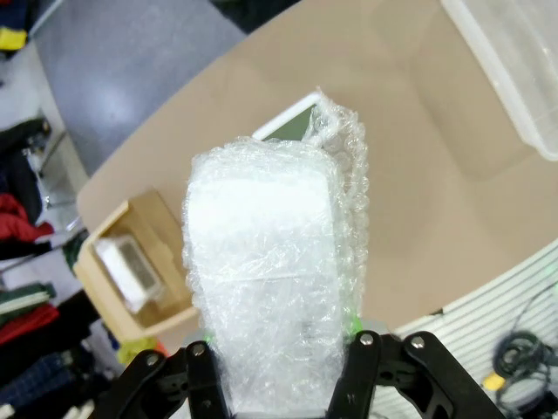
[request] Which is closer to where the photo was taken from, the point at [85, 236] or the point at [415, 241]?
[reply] the point at [415, 241]
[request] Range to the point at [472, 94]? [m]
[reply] 0.419 m
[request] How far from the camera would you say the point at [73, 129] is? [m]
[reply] 1.733 m
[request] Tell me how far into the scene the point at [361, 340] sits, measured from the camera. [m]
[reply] 0.102 m
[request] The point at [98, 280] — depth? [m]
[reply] 0.619 m
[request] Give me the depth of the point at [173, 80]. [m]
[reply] 1.488 m
